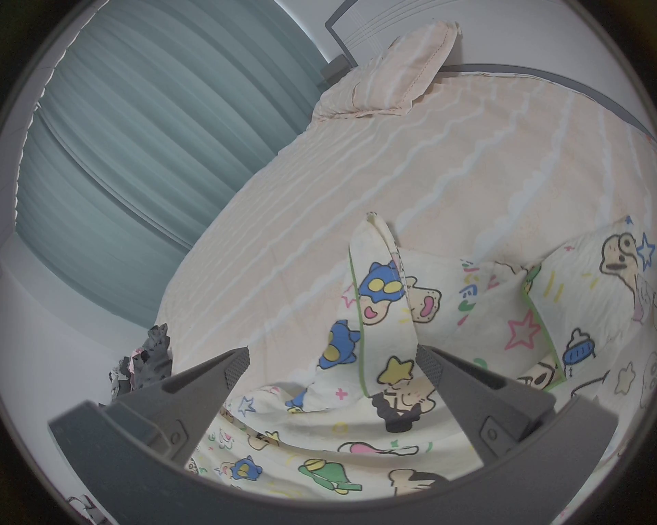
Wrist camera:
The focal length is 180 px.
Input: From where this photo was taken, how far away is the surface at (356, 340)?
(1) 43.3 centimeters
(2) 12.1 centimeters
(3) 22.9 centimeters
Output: 2
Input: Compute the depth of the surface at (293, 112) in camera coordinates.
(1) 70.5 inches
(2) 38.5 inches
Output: 2
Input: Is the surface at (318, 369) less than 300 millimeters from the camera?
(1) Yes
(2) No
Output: 1
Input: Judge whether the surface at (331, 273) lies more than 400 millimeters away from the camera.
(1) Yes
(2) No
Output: 2
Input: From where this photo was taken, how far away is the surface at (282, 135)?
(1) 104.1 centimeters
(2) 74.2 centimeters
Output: 1
